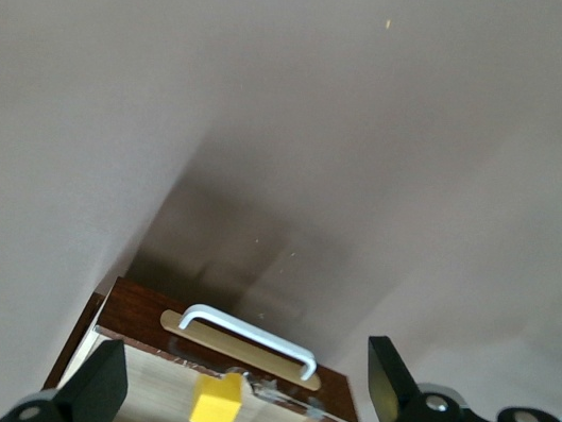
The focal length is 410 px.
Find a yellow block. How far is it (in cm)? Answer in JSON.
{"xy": [217, 398], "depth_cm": 46.4}
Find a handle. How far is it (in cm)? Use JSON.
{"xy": [201, 310], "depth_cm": 44.0}
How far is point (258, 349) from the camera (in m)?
0.48
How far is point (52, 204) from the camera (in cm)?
53.5
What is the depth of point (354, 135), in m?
0.50
